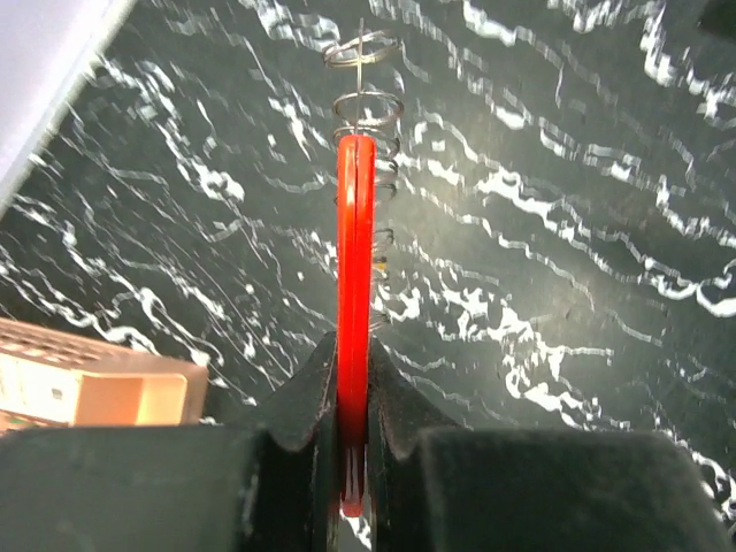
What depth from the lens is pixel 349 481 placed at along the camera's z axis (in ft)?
0.343

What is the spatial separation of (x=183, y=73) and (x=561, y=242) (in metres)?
0.375

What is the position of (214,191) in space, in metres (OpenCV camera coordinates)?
(-0.134, -0.081, 0.416)

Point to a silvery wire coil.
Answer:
(366, 108)

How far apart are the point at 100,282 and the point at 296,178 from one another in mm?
214

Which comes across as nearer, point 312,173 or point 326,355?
point 326,355

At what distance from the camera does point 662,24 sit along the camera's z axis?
36.8cm

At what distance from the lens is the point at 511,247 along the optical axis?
384 mm

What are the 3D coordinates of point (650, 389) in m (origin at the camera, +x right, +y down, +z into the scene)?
(0.241, 0.091, 0.370)

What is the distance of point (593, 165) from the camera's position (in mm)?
375

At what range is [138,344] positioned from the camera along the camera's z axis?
42.6 centimetres

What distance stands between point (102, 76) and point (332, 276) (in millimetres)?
297

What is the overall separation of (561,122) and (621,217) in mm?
94

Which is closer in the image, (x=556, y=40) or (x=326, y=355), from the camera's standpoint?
(x=326, y=355)

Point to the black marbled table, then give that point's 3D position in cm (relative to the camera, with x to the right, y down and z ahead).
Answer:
(575, 230), at (18.2, -4.1, 37.7)

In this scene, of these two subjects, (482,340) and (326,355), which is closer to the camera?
(326,355)

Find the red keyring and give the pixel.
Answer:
(354, 276)

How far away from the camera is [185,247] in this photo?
1.376 ft

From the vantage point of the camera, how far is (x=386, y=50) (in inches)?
15.59

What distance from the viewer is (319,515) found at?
2.59 inches
